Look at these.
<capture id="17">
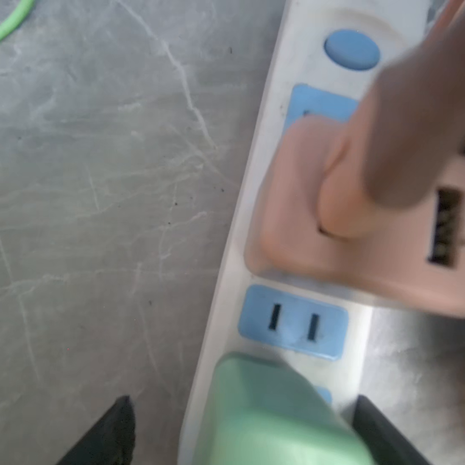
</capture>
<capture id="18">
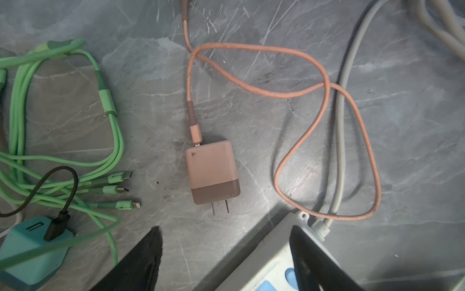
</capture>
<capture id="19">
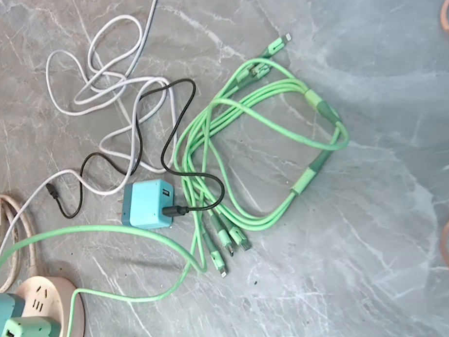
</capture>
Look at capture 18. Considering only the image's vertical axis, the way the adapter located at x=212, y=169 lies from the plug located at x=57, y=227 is up.
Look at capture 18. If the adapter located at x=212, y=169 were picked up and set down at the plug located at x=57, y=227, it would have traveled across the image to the left.
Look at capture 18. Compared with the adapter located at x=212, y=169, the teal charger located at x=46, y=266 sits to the left in the photo.
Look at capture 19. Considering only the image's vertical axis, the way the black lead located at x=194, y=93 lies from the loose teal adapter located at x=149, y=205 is up.
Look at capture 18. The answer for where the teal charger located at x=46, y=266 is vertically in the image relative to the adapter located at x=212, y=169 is down.
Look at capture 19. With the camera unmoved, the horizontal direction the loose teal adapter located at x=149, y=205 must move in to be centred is right.
